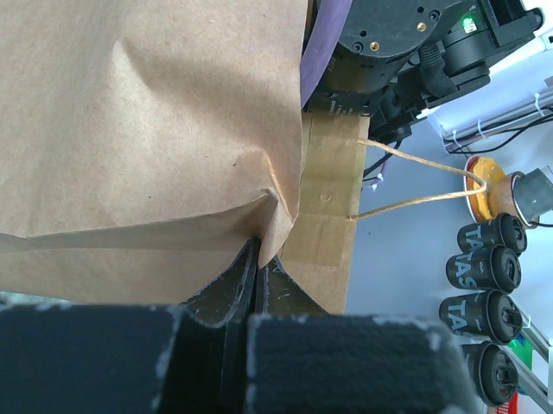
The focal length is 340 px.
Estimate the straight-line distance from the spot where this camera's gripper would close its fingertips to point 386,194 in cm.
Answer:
50.9

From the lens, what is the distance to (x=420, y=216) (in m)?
0.66

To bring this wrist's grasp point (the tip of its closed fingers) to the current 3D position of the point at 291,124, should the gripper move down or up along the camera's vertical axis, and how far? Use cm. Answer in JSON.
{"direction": "up", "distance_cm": 4.8}

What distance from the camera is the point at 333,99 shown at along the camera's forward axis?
0.689 feet

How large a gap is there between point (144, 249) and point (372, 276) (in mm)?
461

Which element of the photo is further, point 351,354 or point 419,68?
point 419,68

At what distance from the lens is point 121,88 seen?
127mm

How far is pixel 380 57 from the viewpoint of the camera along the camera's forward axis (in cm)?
14.5

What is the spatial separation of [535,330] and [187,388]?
39.37 inches

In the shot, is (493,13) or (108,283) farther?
(493,13)

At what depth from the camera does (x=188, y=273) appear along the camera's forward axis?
0.476 feet

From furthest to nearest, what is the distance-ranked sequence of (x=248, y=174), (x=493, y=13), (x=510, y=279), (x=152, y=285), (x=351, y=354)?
(x=510, y=279), (x=493, y=13), (x=152, y=285), (x=248, y=174), (x=351, y=354)

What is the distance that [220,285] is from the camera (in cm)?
9.4

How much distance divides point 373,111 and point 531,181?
2.205 ft

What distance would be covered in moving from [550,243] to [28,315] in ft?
4.26

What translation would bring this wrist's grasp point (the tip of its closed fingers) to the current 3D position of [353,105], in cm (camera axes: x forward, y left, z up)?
(7.0, -5.7, 8.5)

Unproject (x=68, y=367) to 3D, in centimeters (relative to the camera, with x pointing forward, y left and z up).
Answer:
(3.0, 1.9, -1.4)

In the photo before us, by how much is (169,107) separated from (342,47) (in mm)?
77

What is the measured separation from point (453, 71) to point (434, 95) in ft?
0.06

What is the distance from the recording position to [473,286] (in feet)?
2.00

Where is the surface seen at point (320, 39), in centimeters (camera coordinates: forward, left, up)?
(13.3, -1.8, 6.8)

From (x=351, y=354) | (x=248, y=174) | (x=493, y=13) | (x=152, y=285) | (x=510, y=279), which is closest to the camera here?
(x=351, y=354)

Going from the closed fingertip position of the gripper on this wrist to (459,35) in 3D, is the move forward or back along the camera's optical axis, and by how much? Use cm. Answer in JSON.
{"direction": "forward", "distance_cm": 5.9}

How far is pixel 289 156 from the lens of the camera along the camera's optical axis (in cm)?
12.5

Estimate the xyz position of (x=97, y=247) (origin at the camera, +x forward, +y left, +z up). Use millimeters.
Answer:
(136, 72, -16)

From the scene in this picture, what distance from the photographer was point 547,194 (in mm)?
688

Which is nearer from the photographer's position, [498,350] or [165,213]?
[165,213]
